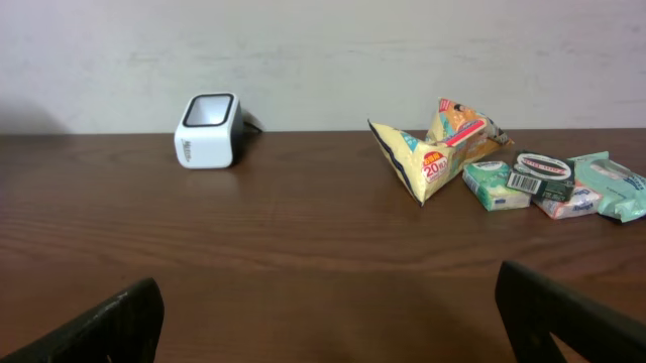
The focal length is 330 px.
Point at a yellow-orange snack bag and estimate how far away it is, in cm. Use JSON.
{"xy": [465, 136], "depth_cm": 43.1}
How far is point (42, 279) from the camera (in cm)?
33.3
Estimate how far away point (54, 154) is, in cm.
59.4
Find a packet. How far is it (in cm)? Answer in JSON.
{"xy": [486, 175], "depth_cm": 40.8}
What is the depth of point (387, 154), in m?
0.440
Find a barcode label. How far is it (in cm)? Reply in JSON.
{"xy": [523, 183], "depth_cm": 37.3}
